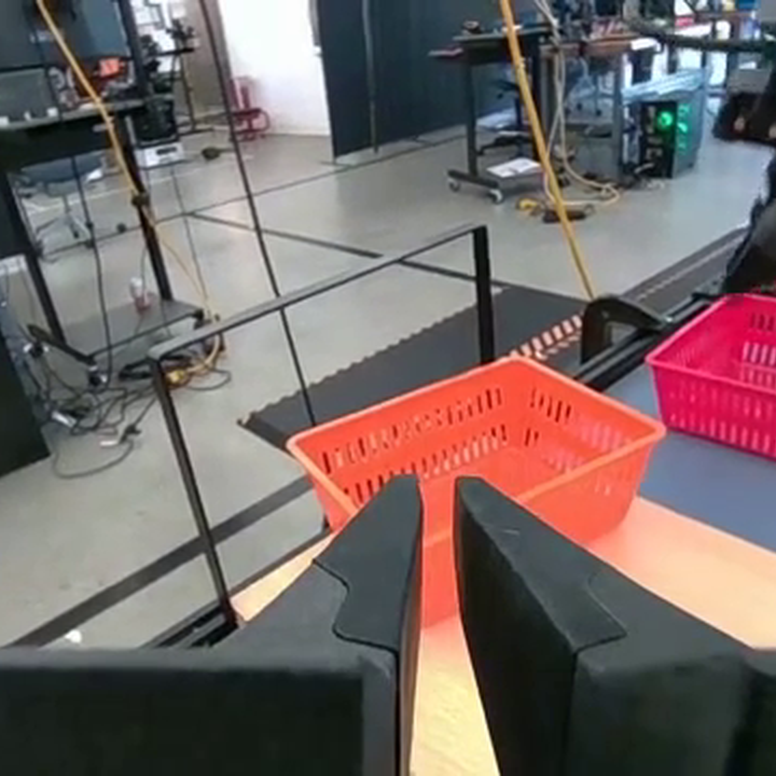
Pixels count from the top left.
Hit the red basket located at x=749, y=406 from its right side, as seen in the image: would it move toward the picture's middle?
Yes.
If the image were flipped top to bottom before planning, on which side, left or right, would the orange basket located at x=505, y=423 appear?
Right.
